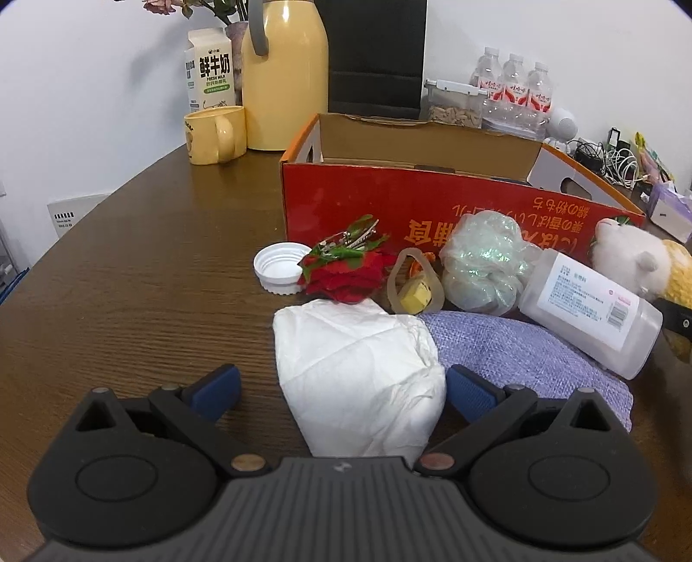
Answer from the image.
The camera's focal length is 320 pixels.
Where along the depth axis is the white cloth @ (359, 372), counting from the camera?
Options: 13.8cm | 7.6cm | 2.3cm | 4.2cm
13.8cm

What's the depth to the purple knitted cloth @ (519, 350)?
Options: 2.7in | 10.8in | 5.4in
5.4in

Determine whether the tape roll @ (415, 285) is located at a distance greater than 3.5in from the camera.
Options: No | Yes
Yes

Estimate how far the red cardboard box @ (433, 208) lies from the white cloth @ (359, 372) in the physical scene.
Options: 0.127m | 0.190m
0.127m

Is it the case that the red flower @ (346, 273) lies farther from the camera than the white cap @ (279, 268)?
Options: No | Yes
No

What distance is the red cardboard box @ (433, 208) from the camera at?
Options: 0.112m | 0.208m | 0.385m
0.208m

